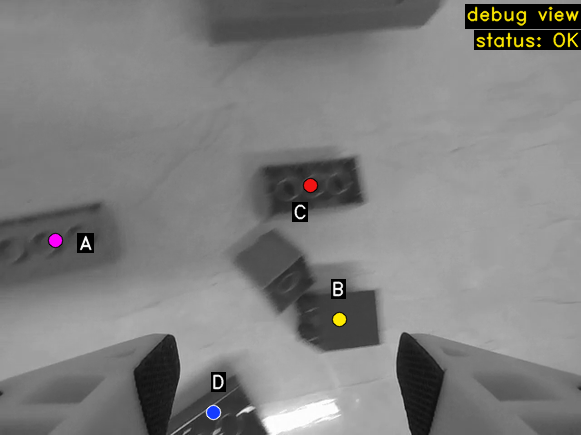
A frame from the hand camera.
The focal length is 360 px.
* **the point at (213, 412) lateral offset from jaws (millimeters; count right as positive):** -38
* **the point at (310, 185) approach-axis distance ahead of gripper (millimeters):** 136
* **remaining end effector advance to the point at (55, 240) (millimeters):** 94
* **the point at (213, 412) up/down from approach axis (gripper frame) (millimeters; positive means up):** -98
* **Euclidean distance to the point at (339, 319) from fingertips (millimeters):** 111
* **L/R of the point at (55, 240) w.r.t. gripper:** left
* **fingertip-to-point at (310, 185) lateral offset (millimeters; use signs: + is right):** +15
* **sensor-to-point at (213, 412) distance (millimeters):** 183
